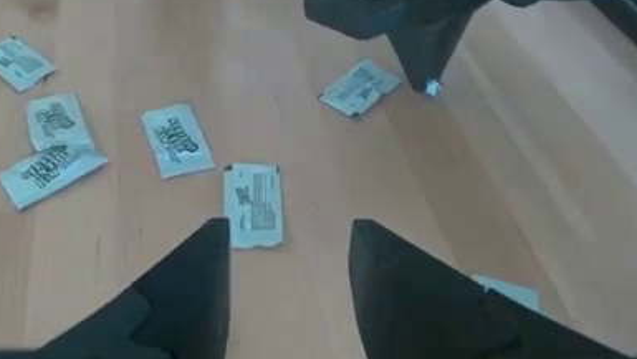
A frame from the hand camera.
the surface at <424, 219> depth ... 0.335 meters.
the surface at <86, 148> distance from viewpoint ... 0.326 meters.
measured distance the surface at <383, 252> to the surface at <424, 219> ... 0.248 meters.
viewer distance to the surface at <449, 278> ... 0.083 meters.
more remote of the surface at <166, 151> and the surface at <126, 55> ... The surface at <126, 55>.
